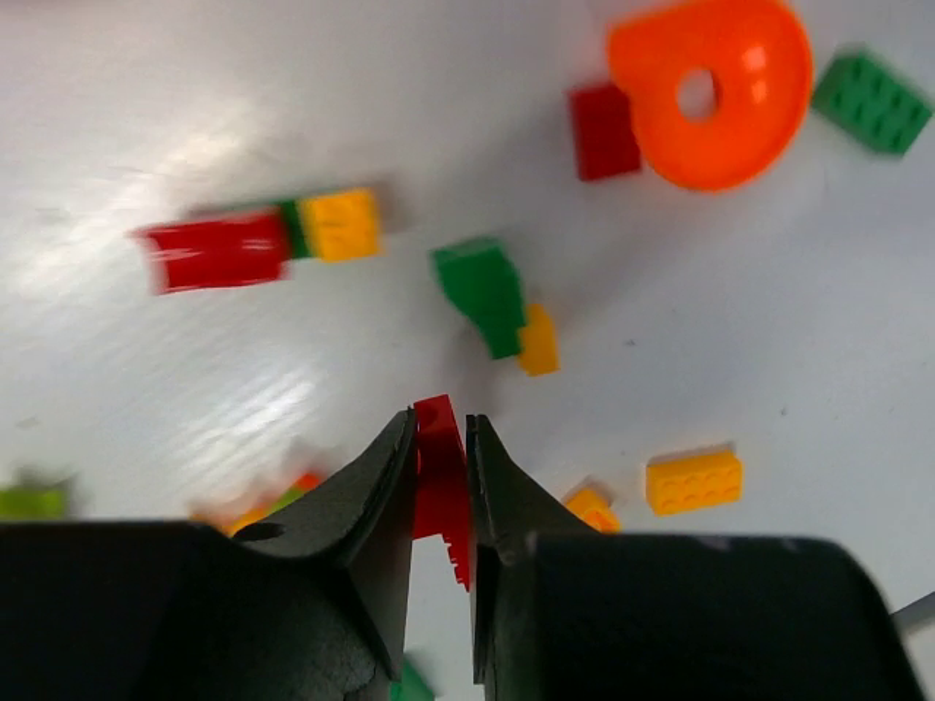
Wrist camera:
Q1. To get the yellow brick at [703, 481] out of the picture by the longest sideways route, do I slide it right or left?
A1. left

Q2. If columns are counted from the image's right edge, is the green brick at [862, 95]'s column number minus the yellow brick at [703, 481]'s negative or positive?
A2. negative

Q3. Suppose a fan blew on the green brick at [862, 95] from the side that faces the centre of the picture. Which way would it get pushed, left or right?
A3. right

Q4. If you spun the picture half a turn, which of the green brick at [862, 95] or the yellow brick at [703, 481] would sit lower in the frame?
A4. the green brick

